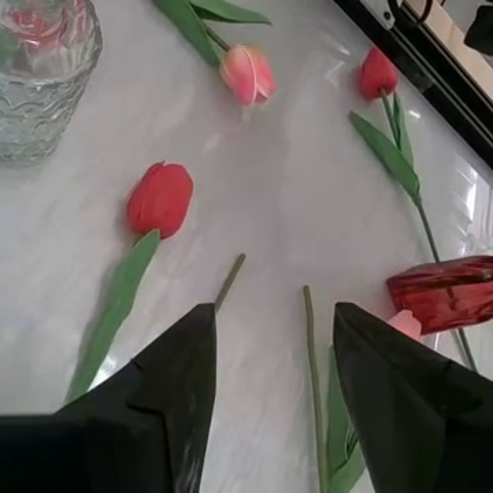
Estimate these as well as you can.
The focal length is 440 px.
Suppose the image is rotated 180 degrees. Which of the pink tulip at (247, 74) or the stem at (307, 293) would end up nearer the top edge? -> The stem
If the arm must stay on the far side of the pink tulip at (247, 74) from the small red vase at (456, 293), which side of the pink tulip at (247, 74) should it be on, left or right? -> Left
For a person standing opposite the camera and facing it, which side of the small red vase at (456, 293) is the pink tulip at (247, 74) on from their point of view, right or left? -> Right
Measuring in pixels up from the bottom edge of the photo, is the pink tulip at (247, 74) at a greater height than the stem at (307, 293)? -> Yes
